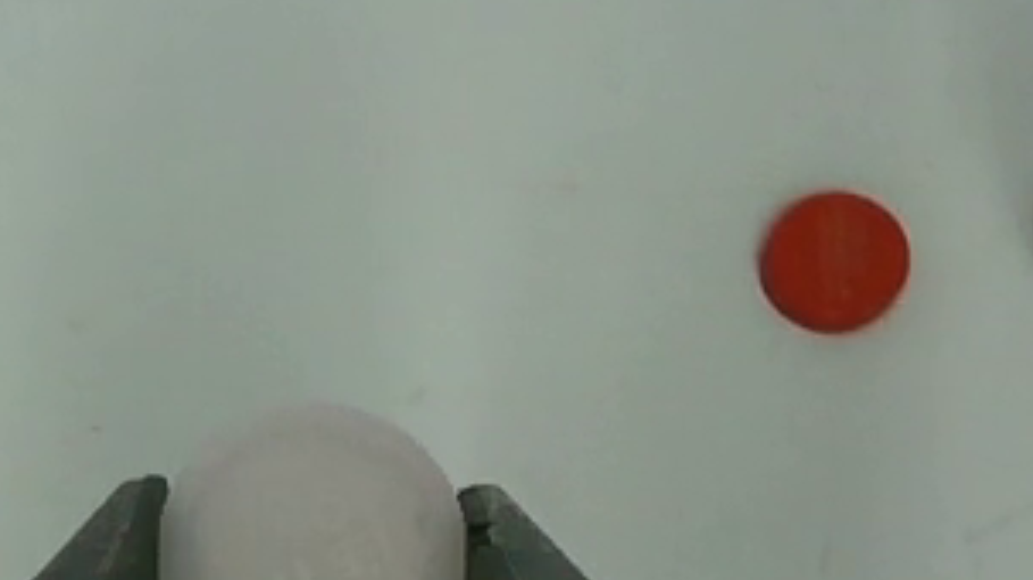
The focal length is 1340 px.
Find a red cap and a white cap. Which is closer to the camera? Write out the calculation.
Red cap: pixel (836, 247), depth ≈ 36.8 cm
White cap: pixel (315, 527), depth ≈ 13.8 cm
Depths: 13.8 < 36.8
Closer to the camera: white cap
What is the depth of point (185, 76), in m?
0.42
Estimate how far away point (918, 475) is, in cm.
35.7
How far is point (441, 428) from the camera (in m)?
0.38
